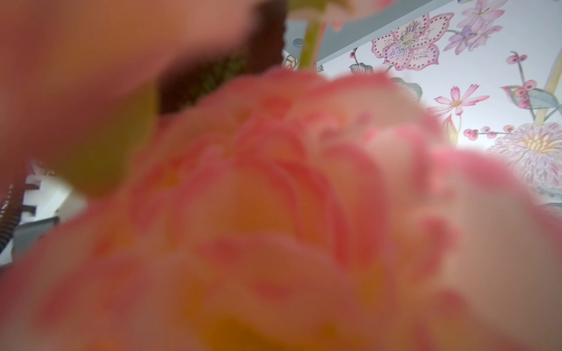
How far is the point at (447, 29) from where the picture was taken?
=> Close to 41.5 centimeters.
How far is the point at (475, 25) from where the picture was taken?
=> Close to 38.1 centimeters.
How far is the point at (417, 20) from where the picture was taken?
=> Close to 46.2 centimeters.
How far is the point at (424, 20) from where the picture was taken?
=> Close to 45.0 centimeters.
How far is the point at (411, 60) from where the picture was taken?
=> Close to 45.9 centimeters.
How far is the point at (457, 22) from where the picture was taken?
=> Close to 40.4 centimeters.
